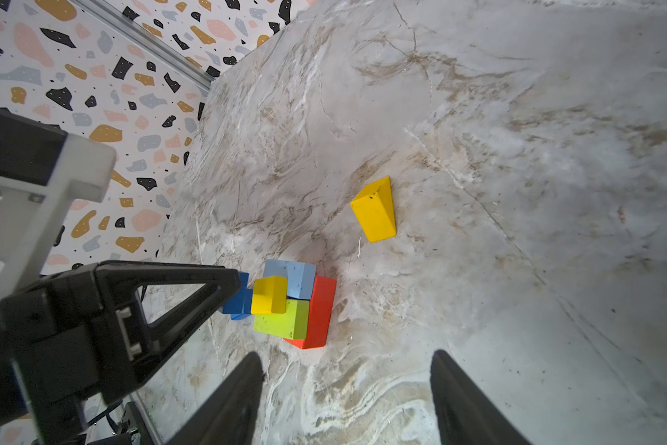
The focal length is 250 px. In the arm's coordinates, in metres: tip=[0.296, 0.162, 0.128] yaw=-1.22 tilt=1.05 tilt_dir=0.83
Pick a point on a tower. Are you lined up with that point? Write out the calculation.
Tower: at (300, 305)
Going straight down, the gripper lands at: (443, 351)
Offset right in the image ≈ -0.103 m
Offset up in the image ≈ 0.033 m
Image right, in the arm's axes = (cos(yaw), sin(yaw)) = (cos(-1.22), sin(-1.22)) = (0.344, -0.939)
Image up, in the arm's axes = (-sin(yaw), cos(yaw)) = (0.939, 0.344)
Move = offset right × image right + offset up × image up = -0.103 × (0.344, -0.939) + 0.033 × (0.939, 0.344) = (-0.004, 0.108) m
Goal = tip + move = (0.296, 0.162) + (-0.004, 0.108) = (0.292, 0.270) m
Distance to move = √((-0.004)² + 0.108²) = 0.108 m
Lined up (within 0.02 m)? 0.108 ≥ 0.02, so no
